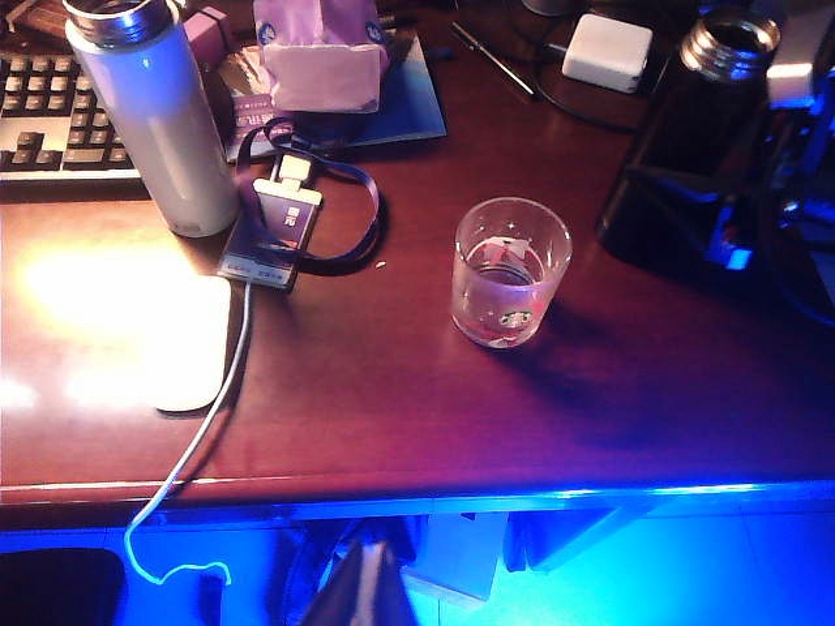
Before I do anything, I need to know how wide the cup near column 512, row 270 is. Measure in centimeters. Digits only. 7.5
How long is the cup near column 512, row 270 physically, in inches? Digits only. 4.4
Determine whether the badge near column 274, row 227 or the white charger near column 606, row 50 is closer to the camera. badge
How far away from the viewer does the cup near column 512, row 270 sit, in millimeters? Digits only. 456
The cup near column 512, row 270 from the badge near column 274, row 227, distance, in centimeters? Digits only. 20.6
